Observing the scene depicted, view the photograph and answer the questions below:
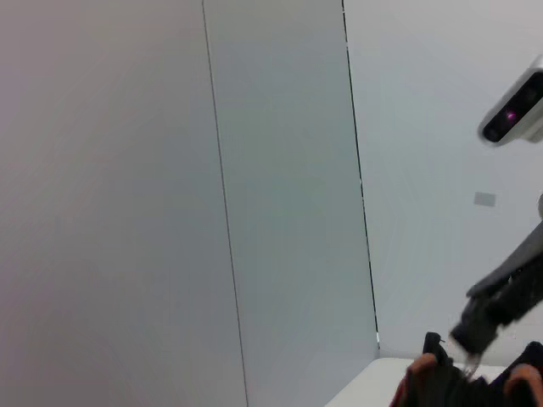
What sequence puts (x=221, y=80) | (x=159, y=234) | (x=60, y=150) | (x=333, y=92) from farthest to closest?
(x=333, y=92)
(x=221, y=80)
(x=159, y=234)
(x=60, y=150)

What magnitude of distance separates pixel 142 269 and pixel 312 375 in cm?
35.6

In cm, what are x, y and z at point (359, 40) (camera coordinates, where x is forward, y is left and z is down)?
(86.8, -15.6, -27.7)

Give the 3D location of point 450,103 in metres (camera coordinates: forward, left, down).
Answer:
(0.821, -0.291, -0.162)

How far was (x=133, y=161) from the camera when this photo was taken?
462 millimetres

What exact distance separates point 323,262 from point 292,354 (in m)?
0.154

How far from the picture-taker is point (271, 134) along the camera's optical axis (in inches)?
26.20

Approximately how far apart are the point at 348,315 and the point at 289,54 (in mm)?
413

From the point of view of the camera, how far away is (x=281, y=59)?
0.697 metres

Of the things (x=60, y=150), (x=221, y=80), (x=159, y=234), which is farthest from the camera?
(x=221, y=80)

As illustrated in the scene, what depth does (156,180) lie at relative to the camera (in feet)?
1.590

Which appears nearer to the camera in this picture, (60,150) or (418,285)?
(60,150)

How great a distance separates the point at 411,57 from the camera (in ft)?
2.738

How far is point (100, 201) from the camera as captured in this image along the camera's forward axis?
1.405 ft

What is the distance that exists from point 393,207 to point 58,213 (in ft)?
2.029

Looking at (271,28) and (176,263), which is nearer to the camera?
(176,263)

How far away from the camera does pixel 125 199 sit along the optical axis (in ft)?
1.482

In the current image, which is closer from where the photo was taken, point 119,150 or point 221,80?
point 119,150

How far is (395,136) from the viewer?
0.867 m

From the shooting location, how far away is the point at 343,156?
85.2cm

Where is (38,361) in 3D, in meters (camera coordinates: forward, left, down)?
(0.374, 0.163, 0.112)

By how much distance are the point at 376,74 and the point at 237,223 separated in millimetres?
424

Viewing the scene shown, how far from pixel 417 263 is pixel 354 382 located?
0.738ft
